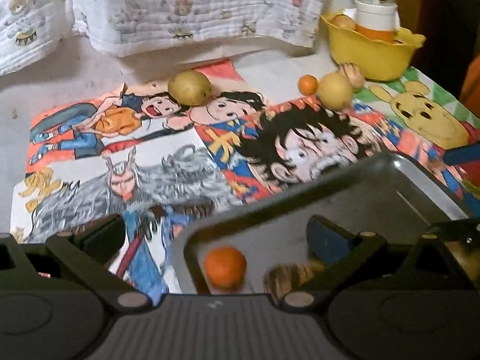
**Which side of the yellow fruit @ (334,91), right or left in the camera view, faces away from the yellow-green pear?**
right

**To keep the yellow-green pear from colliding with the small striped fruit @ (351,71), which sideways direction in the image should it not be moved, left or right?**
right

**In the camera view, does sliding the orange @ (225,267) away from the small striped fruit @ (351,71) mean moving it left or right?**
left

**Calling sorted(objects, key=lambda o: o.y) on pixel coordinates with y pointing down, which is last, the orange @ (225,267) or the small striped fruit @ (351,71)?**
the orange

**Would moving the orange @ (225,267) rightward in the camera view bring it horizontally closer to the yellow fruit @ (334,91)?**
yes

